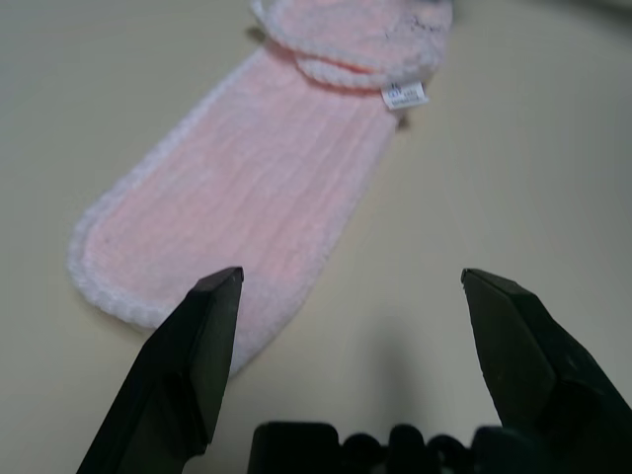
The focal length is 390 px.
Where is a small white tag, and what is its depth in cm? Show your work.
Location: (405, 96)
Opposite edges: (383, 99), (425, 91)
Size in the image = sqrt((425 - 383)**2 + (99 - 91)**2) = 43 px
True size ~ 2.9 cm
Distance = focal length * true size / size in the image = 390 * 2.9 / 43 = 26.3 cm
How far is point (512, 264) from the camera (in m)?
0.202
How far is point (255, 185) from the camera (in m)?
0.212
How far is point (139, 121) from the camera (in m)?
0.251
